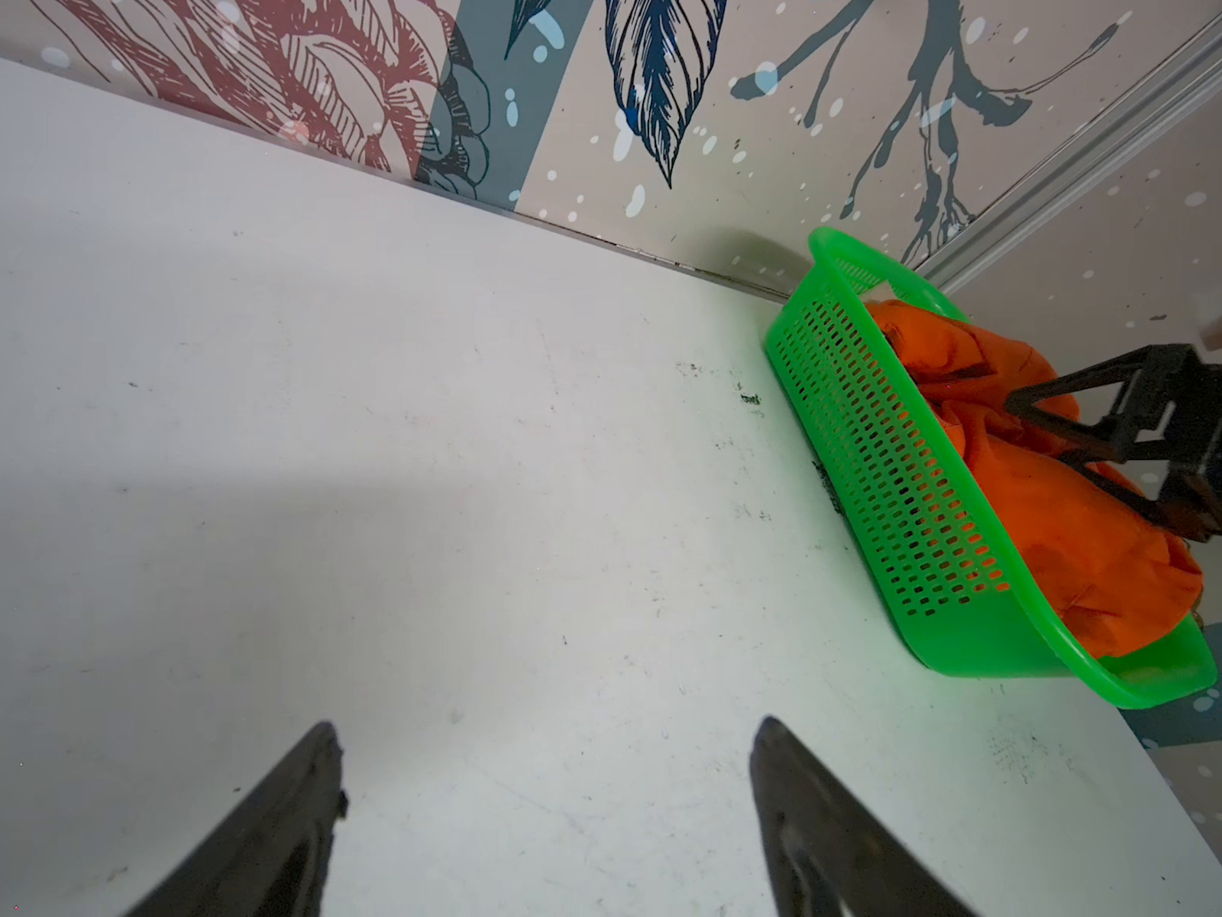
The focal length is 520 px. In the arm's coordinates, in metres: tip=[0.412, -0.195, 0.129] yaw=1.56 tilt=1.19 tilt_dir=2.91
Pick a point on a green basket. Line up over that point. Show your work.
Green basket: at (868, 444)
Spot straight below the gripper: (378, 812)
Offset right in the image ≈ 0.312 m
Offset up in the image ≈ 0.220 m
Image right, in the arm's axes = (cos(yaw), sin(yaw)) = (cos(1.56), sin(1.56)) = (0.011, 1.000)
Image up, in the arm's axes = (-sin(yaw), cos(yaw)) = (-1.000, 0.011)
Move = offset right * image right + offset up * image up = 0.312 * (0.011, 1.000) + 0.220 * (-1.000, 0.011) = (-0.217, 0.314) m
Target = tip + move = (0.412, -0.195) + (-0.217, 0.314) = (0.195, 0.119) m
Length of the move = sqrt((-0.217)^2 + 0.314^2) = 0.382 m
Lined up already (within 0.02 m)? 0.382 >= 0.02, so no
